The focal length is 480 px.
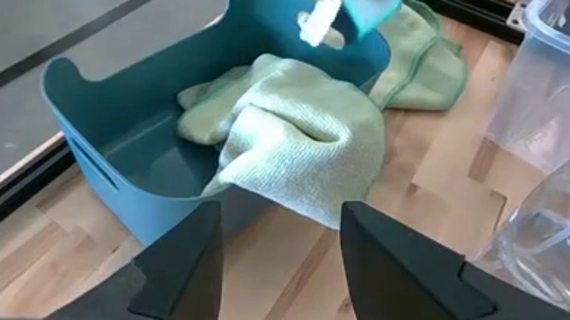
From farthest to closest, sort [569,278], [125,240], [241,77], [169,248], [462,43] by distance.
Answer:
[462,43] > [241,77] > [125,240] > [569,278] > [169,248]

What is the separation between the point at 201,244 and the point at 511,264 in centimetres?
31.1

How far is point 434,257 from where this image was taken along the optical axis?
79 millimetres

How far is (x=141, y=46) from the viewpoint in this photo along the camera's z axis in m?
1.880

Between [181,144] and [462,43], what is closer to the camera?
[181,144]

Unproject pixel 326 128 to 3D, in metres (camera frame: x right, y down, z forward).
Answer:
(0.026, -0.021, 0.312)

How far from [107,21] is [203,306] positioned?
2.114 metres

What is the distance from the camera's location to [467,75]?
0.623 m

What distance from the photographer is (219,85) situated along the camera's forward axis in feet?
1.654

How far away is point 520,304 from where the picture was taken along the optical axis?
6.6 cm

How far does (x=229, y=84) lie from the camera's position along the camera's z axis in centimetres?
49.8

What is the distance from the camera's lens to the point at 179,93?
49.1 centimetres

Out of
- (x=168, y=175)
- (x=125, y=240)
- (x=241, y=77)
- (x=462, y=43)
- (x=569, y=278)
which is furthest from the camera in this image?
(x=462, y=43)

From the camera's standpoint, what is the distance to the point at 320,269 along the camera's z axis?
415 mm

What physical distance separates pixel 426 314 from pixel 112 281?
45 mm

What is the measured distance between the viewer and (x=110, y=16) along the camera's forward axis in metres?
1.983

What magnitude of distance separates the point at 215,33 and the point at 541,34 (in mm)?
303

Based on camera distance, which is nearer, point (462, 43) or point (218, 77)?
point (218, 77)

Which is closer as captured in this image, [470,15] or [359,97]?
[359,97]

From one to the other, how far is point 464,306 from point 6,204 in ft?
1.388

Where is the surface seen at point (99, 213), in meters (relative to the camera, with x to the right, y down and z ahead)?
(-0.166, 0.048, 0.411)

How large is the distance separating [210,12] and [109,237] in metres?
1.864

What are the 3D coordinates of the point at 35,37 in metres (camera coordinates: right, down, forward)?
(-1.015, -0.499, 1.825)
